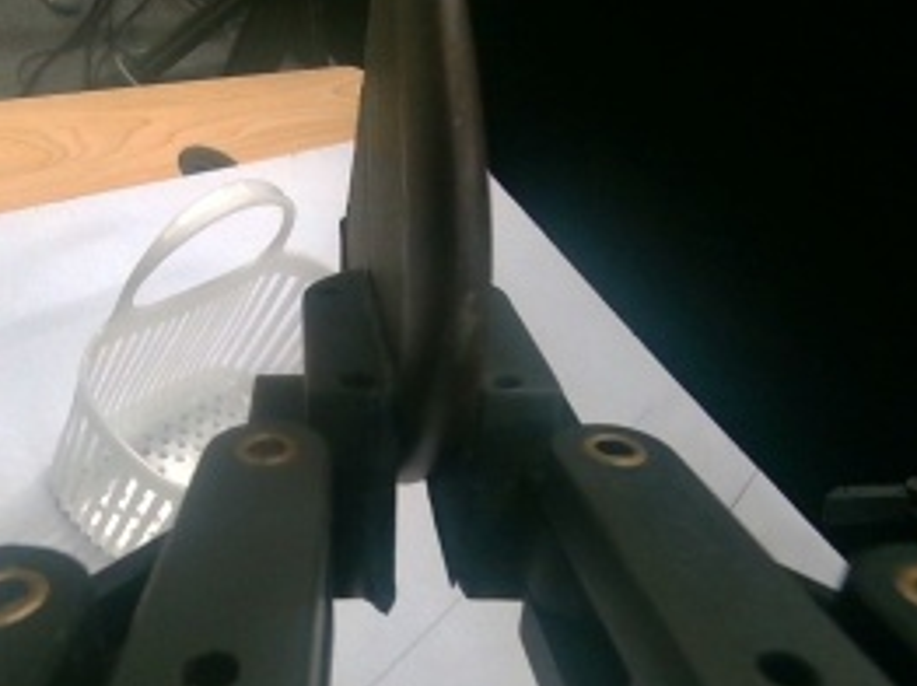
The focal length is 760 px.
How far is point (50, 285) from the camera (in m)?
0.381
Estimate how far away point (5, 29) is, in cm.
151.0
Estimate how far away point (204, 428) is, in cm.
37.5
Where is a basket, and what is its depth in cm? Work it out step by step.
Pixel: (180, 351)
Edge pixels: (61, 502), (293, 226)
Apparent span = sqrt((293 - 61)^2 + (502 - 226)^2) = 361 px
True span ≈ 14.6 cm
Distance = focal length * true span / apparent span = 760 * 14.6 / 361 = 30.7 cm
